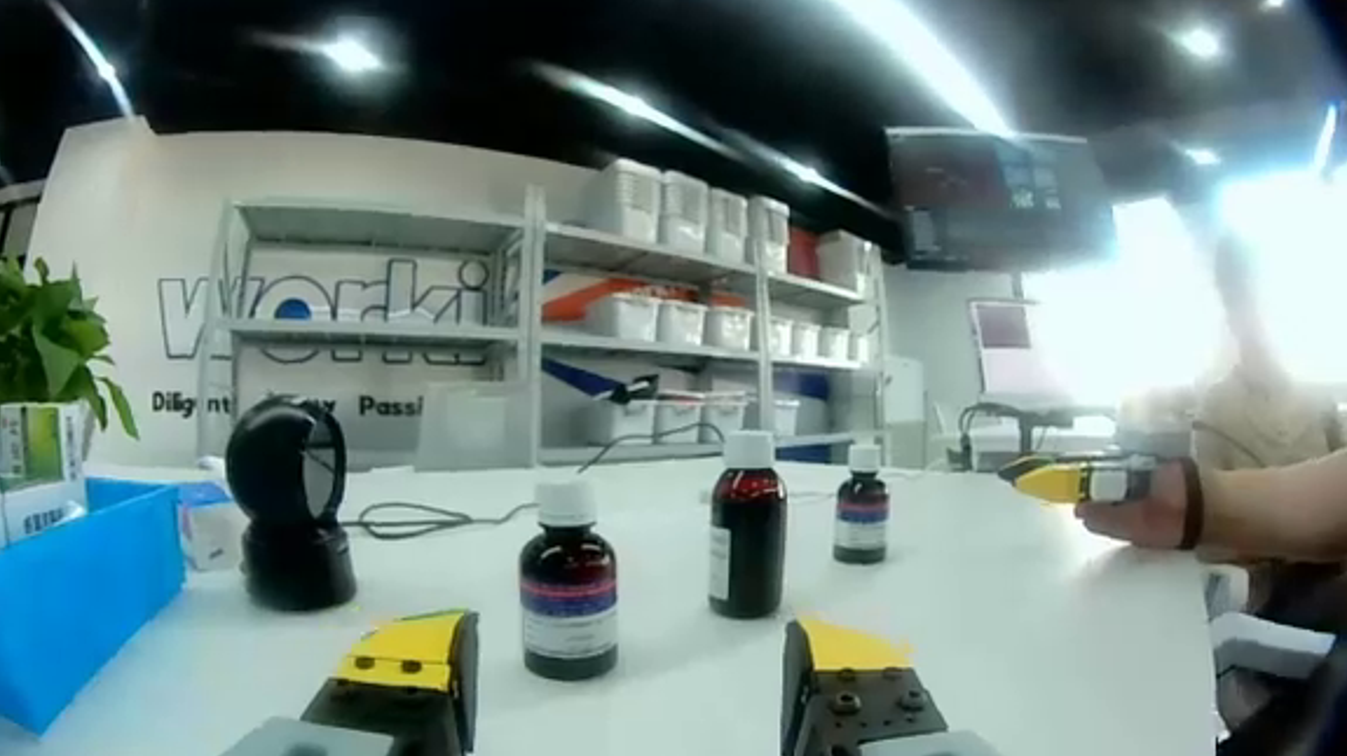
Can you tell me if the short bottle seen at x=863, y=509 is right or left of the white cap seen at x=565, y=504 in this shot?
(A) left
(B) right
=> B
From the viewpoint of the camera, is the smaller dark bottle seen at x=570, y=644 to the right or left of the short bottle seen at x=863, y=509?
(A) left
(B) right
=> A
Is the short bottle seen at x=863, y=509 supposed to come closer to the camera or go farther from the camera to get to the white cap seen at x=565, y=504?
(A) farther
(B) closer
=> B
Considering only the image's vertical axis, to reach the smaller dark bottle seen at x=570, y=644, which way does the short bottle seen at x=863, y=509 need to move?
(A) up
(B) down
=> B
